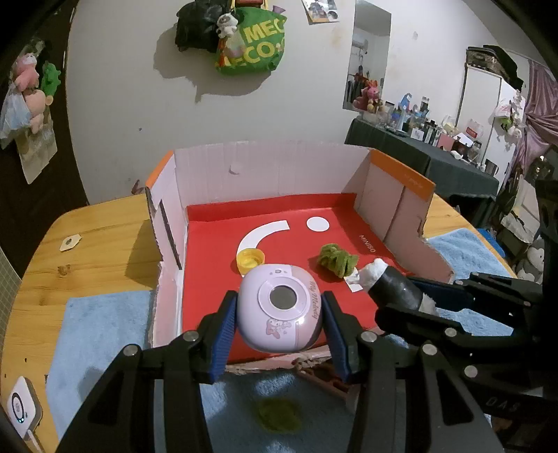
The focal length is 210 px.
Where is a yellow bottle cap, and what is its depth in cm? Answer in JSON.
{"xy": [248, 258], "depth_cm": 22.9}
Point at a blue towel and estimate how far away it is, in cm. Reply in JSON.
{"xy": [233, 393], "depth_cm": 13.2}
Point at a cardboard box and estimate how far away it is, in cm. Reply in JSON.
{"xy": [394, 197], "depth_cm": 25.2}
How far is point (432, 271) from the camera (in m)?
0.198
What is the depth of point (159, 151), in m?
1.031
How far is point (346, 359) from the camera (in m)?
0.069
